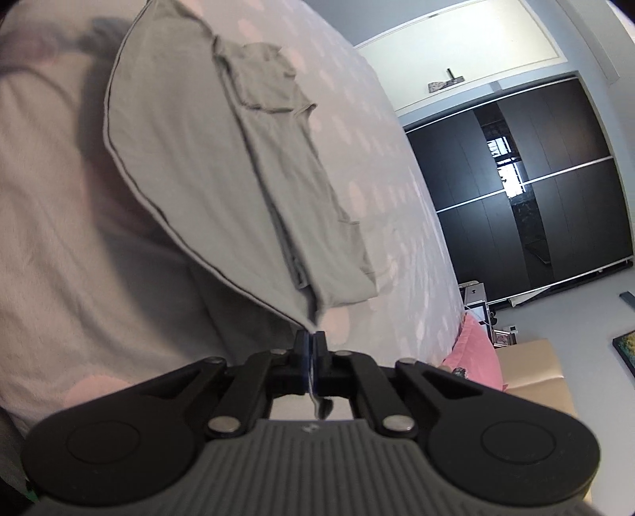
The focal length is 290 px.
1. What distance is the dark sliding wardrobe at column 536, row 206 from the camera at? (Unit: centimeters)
193.9 centimeters
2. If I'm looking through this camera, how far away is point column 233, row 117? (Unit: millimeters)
294 millimeters
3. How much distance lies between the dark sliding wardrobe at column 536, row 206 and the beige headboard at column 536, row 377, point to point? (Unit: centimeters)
153.2 centimeters
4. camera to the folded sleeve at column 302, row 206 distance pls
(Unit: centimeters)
38.3 centimeters
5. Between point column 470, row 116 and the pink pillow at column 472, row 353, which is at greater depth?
Point column 470, row 116
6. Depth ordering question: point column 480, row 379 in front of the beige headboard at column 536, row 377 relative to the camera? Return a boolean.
True
